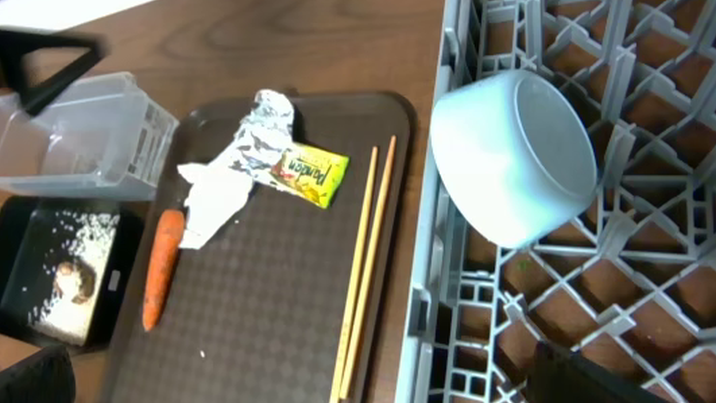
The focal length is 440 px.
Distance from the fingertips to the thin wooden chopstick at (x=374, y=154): 34.5 cm.
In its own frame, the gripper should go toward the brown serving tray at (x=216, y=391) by 8.9 cm to the left and 25.8 cm down.
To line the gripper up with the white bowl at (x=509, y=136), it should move 11.3 cm to the right and 1.2 cm up.
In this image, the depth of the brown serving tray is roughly 42.6 cm.
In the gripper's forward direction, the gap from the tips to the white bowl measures 17.0 cm.
